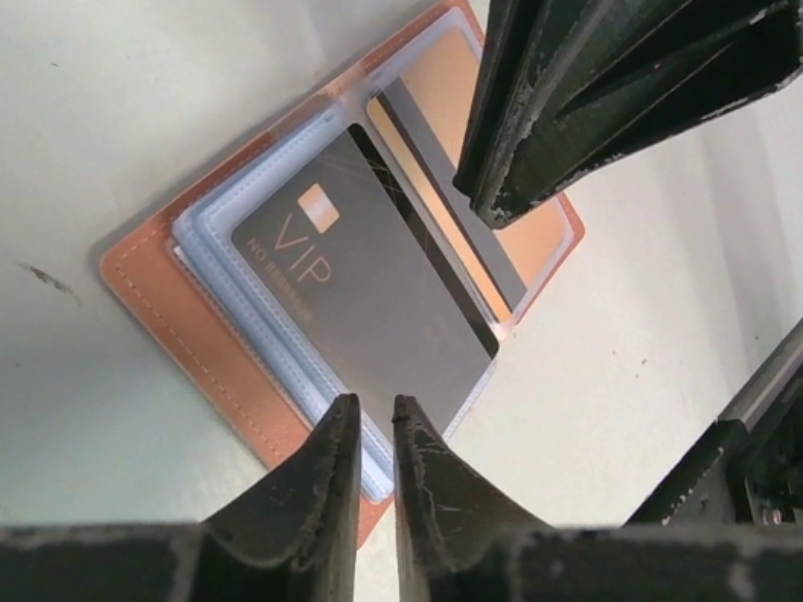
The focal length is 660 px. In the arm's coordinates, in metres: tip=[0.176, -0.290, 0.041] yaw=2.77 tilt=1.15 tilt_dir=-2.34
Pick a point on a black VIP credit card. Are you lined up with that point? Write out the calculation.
Black VIP credit card: at (337, 246)
Spot straight below the gripper: (290, 411)
Offset right in the image ≈ 0.004 m
Offset up in the image ≈ 0.044 m
Image right, in the arm's axes = (cos(yaw), sin(yaw)) = (cos(2.77), sin(2.77)) = (-0.932, 0.363)
Image up, in the arm's axes = (-sin(yaw), cos(yaw)) = (-0.363, -0.932)
Move = offset right × image right + offset up × image up = 0.004 × (-0.932, 0.363) + 0.044 × (-0.363, -0.932) = (-0.020, -0.040) m
Goal = tip + move = (0.176, -0.290) + (-0.020, -0.040) = (0.156, -0.330) m
Distance to move = √((-0.020)² + (-0.040)²) = 0.045 m
Lined up (within 0.02 m)? 0.045 ≥ 0.02, so no
